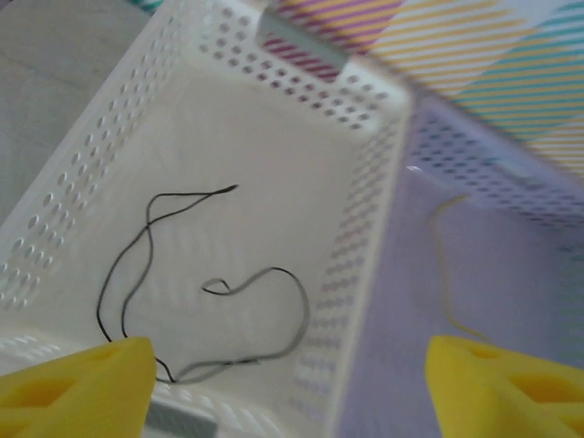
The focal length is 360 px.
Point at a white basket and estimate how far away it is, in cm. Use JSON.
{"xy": [199, 109], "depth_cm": 32.7}
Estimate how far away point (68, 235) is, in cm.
25.2
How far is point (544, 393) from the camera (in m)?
0.07
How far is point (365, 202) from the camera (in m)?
0.30
